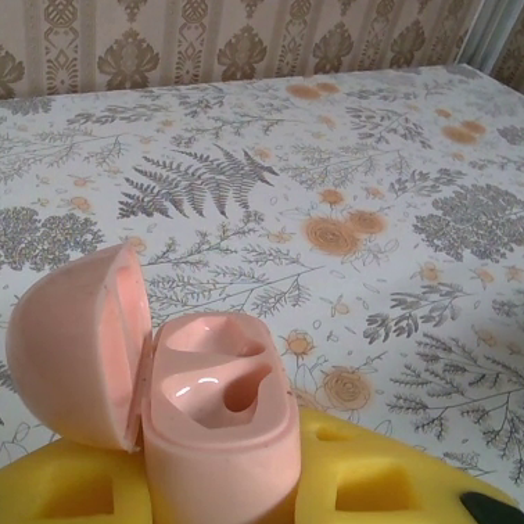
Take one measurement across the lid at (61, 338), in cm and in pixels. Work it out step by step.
Physical span ≈ 2.0 cm
Endpoints: (7, 331), (141, 349)
Apparent span = √((141 − 7)² + (349 − 331)²) = 135 px
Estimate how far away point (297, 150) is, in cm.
52.0
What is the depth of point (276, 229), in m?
0.420
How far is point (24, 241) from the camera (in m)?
0.365
